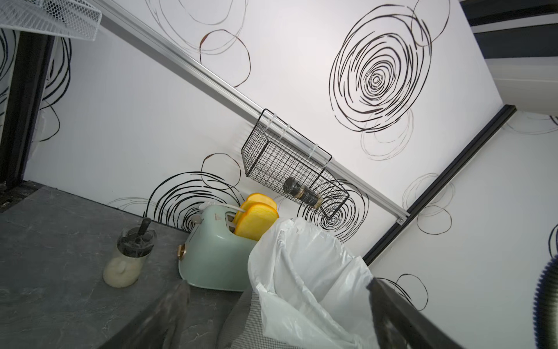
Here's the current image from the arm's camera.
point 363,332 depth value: 383 millimeters.
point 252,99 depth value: 522 millimeters.
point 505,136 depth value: 720 millimeters.
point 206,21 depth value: 429 millimeters.
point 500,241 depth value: 622 millimeters.
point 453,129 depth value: 728 millimeters.
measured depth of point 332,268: 476 millimeters.
